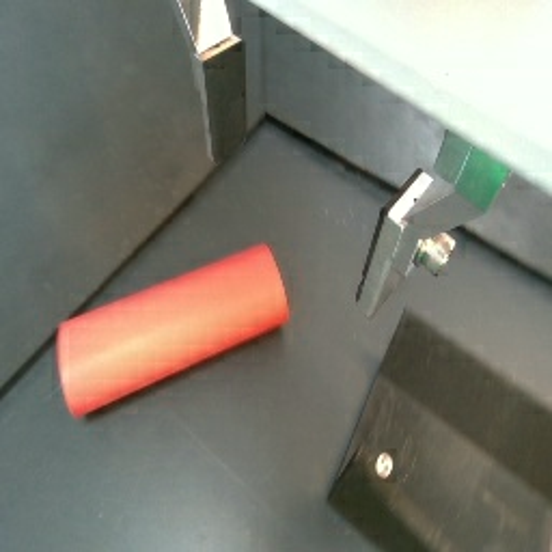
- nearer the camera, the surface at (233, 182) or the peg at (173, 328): peg at (173, 328)
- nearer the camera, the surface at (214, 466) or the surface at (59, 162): surface at (214, 466)
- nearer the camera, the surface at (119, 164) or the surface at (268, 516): surface at (268, 516)
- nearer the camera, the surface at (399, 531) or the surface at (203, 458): surface at (399, 531)
